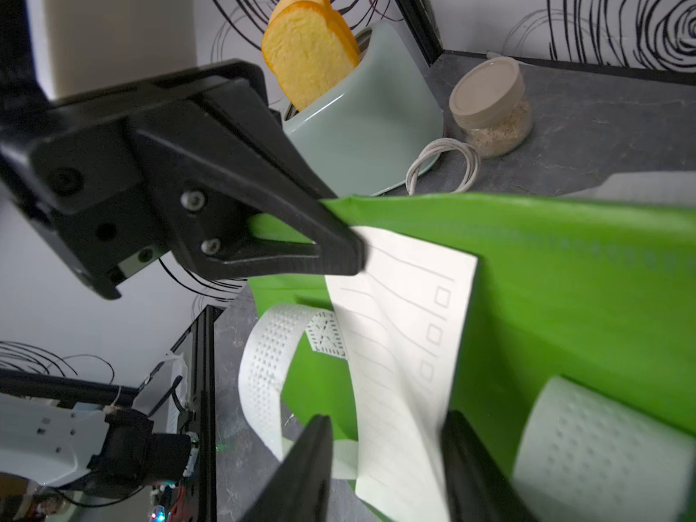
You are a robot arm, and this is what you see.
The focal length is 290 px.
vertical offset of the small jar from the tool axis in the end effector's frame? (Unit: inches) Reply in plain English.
The tool-frame vertical offset from the gripper line to the small jar comes out to 3.5 inches up.
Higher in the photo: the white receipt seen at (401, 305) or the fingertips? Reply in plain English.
In the photo, the white receipt seen at (401, 305) appears higher than the fingertips.
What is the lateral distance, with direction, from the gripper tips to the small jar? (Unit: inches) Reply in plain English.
Measured sideways from the fingers, the position of the small jar is 4.2 inches right.
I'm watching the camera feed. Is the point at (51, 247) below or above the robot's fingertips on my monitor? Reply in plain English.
The point at (51, 247) appears above the robot's fingertips in the 2D image.
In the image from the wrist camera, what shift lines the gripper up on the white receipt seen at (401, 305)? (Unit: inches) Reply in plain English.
The alignment correction needed for the white receipt seen at (401, 305) in the gripper frame is 0.2 inches right and 1.4 inches up.
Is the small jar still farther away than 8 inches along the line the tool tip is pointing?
Yes
